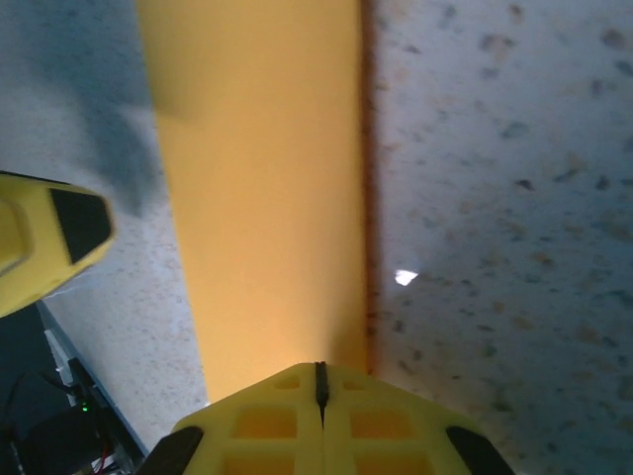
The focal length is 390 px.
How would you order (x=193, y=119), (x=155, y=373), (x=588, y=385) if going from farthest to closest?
1. (x=155, y=373)
2. (x=193, y=119)
3. (x=588, y=385)

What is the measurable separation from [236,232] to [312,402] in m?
0.065

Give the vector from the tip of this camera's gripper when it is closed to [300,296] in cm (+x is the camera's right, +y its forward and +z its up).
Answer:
(-0.6, 1.4, 2.0)

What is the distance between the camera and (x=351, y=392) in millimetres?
75

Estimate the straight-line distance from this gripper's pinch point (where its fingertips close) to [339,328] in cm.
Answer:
1.4

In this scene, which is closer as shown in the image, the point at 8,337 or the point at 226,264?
the point at 226,264

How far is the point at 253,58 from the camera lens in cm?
9.3

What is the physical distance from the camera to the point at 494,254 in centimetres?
6.5

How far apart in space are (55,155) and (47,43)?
8.2cm

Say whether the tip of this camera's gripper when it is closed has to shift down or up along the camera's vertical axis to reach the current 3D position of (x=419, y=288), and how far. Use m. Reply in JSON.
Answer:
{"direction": "up", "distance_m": 0.025}

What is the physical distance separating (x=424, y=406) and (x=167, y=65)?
121 mm

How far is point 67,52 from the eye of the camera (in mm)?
185

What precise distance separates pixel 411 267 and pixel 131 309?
0.209 meters

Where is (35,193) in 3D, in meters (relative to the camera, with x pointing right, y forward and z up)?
(-0.101, 0.136, 0.017)

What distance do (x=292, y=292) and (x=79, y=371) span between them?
46.6 cm

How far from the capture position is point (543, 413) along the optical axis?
67mm

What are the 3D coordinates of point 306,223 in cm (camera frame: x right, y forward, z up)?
(-0.3, 9.7, 0.5)

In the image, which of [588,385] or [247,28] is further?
[247,28]

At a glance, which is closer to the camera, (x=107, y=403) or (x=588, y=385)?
(x=588, y=385)

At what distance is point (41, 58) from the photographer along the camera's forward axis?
22.0 centimetres

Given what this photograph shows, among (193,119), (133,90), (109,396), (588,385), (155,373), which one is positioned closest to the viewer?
(588,385)

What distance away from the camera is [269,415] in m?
0.071

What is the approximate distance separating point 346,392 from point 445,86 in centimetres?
5.8

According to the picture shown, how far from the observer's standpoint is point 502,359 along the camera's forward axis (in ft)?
0.229

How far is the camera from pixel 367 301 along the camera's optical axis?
0.295 ft

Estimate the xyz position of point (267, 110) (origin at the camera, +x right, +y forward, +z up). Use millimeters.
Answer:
(-12, 95, 32)

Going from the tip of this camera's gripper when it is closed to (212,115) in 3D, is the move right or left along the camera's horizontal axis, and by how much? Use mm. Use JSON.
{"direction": "left", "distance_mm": 32}
